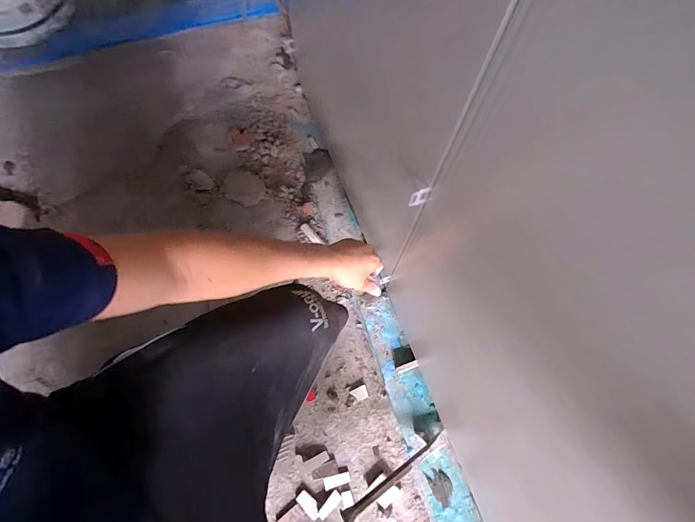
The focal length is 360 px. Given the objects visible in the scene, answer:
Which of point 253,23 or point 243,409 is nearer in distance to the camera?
point 243,409

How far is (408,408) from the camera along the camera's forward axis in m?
0.719

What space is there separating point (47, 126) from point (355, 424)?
101.3cm

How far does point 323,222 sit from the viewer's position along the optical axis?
33.06 inches

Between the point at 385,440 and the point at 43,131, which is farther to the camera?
the point at 43,131

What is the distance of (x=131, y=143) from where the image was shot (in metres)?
0.922

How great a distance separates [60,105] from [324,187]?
2.271 ft

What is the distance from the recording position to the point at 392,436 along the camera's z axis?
2.391ft

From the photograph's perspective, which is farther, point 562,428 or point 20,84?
point 20,84

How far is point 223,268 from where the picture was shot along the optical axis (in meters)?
0.439

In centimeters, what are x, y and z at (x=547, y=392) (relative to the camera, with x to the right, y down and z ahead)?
(36.4, 23.8, 66.3)

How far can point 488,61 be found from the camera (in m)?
0.239

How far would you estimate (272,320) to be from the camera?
50.9 centimetres

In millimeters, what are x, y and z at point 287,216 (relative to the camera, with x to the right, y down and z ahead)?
(-145, -109, 883)

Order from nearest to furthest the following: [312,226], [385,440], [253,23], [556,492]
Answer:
[556,492]
[385,440]
[312,226]
[253,23]

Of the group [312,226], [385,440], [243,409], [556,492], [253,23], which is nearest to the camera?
[243,409]

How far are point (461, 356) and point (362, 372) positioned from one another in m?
0.204

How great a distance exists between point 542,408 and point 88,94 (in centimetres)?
124.8

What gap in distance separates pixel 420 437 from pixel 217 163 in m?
0.785

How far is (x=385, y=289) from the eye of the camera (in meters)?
0.783

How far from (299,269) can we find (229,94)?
0.636m

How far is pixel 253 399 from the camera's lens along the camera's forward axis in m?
0.470

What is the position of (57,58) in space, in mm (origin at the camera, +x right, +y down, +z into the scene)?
(-740, -517, 930)
